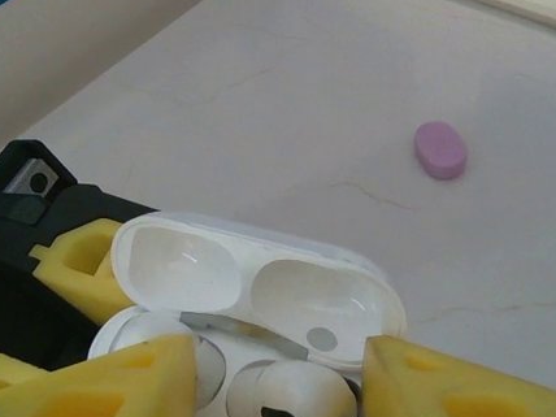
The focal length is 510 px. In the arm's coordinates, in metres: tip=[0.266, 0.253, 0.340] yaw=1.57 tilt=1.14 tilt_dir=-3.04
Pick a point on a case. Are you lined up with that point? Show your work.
Case: at (244, 283)
Going straight down, the gripper lands at: (280, 359)
Gap right in the picture ~ -0.005 m
Gap up in the picture ~ 0.012 m
Picture right, in the arm's axes = (cos(yaw), sin(yaw)) = (cos(1.57), sin(1.57)) = (0.001, 1.000)
Picture up, in the arm's axes = (-sin(yaw), cos(yaw)) = (-1.000, 0.001)
Move = gap right * picture right + gap up * picture up = -0.005 * (0.001, 1.000) + 0.012 * (-1.000, 0.001) = (-0.012, -0.005) m
Target = tip + move = (0.266, 0.253) + (-0.012, -0.005) = (0.254, 0.248) m
Length of the move = sqrt((-0.012)**2 + (-0.005)**2) = 0.013 m
Lined up (within 0.02 m)? 0.013 < 0.02, so yes
